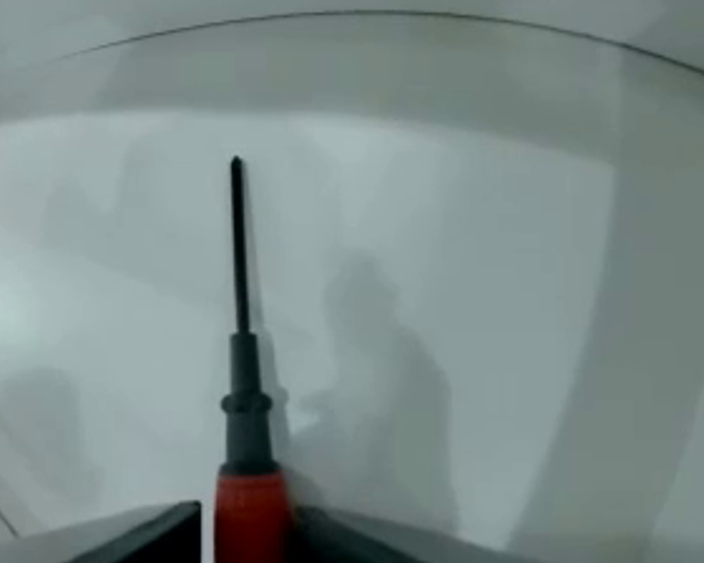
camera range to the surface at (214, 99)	0.156 meters.
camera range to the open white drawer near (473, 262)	0.116 meters.
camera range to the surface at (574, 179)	0.116 meters.
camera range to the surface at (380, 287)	0.120 meters.
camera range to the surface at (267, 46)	0.157 meters.
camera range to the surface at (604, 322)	0.104 meters.
